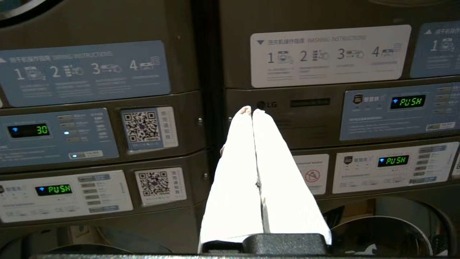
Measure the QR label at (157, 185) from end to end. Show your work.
True size ≈ 9.9 cm
Endpoints: (139, 189), (183, 181)
Size in pixels = √((183 − 139)² + (189 − 181)²) = 45 px
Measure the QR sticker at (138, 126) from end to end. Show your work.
True size ≈ 6.4 cm
Endpoints: (125, 128), (158, 125)
Size in pixels = √((158 − 125)² + (128 − 125)²) = 33 px
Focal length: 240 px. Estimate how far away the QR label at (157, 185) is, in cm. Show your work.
Distance from the camera = focal length × true size ÷ size in pixels = 240 × 9.9 ÷ 45 = 52.8 cm
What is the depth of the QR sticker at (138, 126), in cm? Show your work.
Distance from the camera = focal length × true size ÷ size in pixels = 240 × 6.4 ÷ 33 = 46.5 cm
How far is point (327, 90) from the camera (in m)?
0.45
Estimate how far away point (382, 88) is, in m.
0.45
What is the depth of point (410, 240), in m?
0.64
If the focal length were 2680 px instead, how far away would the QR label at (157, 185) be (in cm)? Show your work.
Distance from the camera = focal length × true size ÷ size in pixels = 2680 × 9.9 ÷ 45 = 589.6 cm
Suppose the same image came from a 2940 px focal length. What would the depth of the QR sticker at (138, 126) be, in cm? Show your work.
Distance from the camera = focal length × true size ÷ size in pixels = 2940 × 6.4 ÷ 33 = 570.2 cm
